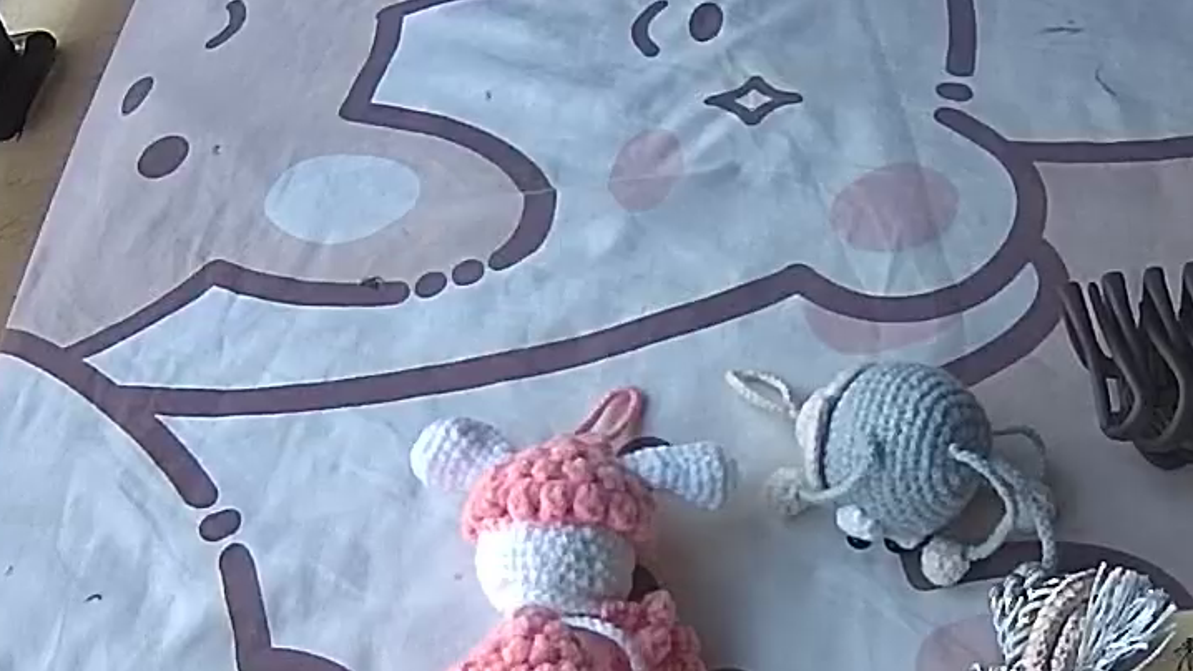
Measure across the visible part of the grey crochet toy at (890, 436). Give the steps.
Real size ≈ 5.1 cm
Edges: (886, 362), (897, 546)
Size in the image = sqrt((897 - 886)^2 + (546 - 362)^2) = 184 px
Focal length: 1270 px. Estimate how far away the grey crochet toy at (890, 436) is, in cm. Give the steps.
Distance from the camera = focal length * real size / size in the image = 1270 * 5.1 / 184 = 35.2 cm
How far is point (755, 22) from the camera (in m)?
0.459
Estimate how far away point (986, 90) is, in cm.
43.9
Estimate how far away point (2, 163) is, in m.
0.540
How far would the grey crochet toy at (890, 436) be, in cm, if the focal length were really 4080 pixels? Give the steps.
Distance from the camera = focal length * real size / size in the image = 4080 * 5.1 / 184 = 113.1 cm
